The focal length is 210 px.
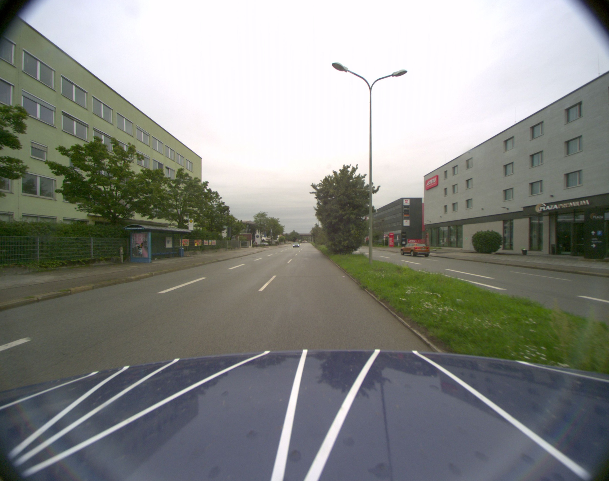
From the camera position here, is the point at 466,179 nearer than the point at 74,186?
No

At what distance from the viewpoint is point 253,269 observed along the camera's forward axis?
13.0 m

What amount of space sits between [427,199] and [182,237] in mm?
45579

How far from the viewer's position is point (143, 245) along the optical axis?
590 inches

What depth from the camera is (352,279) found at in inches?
324

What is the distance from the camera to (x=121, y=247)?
1468cm

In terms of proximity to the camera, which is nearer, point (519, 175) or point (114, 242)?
point (114, 242)

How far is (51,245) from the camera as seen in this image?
10890mm

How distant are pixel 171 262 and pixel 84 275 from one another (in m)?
6.45

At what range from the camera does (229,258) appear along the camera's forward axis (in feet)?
71.9

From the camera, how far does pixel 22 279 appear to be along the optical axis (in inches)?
356

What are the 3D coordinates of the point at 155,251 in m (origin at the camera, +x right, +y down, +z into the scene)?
(-12.24, 0.72, 17.40)

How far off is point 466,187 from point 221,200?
3837 centimetres

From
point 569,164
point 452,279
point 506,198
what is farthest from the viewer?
point 506,198

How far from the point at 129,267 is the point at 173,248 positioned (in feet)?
21.2

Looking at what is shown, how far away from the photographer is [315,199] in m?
19.9

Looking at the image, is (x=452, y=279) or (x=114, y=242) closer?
(x=452, y=279)

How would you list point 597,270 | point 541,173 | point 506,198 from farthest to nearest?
point 506,198 → point 541,173 → point 597,270

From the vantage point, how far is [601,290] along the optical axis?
7.68 m

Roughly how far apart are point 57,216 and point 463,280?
102 ft

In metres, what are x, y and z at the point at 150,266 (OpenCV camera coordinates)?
(-10.21, 1.57, 14.11)

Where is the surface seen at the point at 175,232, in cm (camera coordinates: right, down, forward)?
(-1075, -87, 1762)

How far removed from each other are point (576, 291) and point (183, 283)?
14876 millimetres
